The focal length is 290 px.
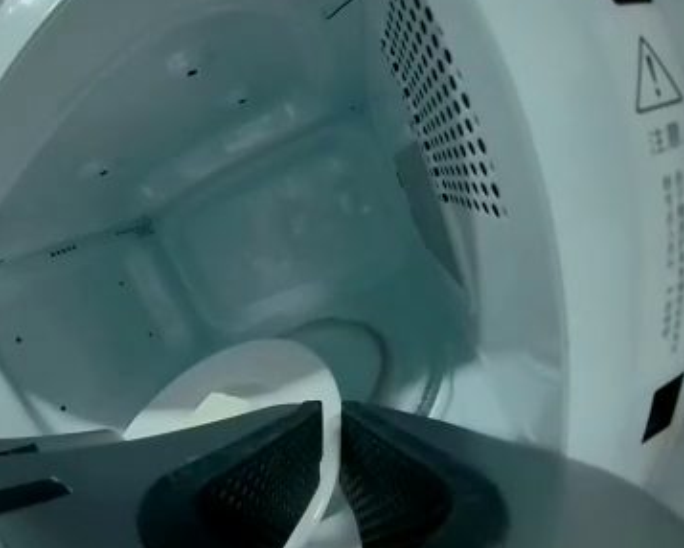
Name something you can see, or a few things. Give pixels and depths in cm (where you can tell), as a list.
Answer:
- plate [234,389]: 15.2 cm
- glass turntable [372,343]

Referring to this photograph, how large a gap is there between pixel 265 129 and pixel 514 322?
0.774 feet

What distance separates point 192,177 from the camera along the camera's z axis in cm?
25.9

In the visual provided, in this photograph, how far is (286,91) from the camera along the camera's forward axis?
17.9 cm

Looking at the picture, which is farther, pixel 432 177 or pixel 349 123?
pixel 349 123

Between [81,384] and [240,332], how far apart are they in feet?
0.591

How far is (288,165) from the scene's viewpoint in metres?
0.278

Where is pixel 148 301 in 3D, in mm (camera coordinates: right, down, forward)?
(-219, 34, 291)

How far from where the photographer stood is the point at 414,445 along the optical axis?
0.076 m

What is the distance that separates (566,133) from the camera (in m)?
0.034

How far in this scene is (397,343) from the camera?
200 millimetres

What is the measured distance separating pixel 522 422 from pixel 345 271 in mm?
235

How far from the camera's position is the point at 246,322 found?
0.340 meters

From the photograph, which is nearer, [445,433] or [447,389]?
[445,433]

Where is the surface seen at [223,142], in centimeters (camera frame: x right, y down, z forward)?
(-10.4, -11.4, 22.6)

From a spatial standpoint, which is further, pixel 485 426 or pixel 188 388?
pixel 188 388

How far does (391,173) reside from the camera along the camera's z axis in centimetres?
26.8

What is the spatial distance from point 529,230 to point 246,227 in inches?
11.70
